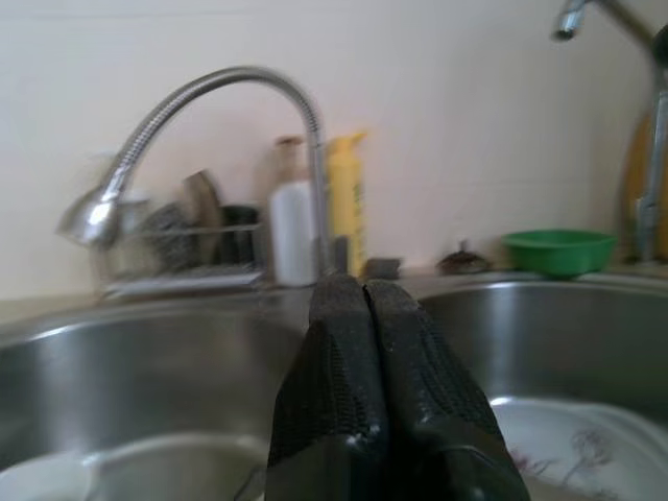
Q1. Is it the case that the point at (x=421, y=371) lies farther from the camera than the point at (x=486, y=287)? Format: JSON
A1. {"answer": false}

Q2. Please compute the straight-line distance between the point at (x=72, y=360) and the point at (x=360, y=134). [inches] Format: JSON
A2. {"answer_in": 17}

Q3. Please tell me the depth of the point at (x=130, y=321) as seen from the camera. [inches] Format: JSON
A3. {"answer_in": 19}

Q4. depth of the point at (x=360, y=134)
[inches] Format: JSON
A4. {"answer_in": 22}

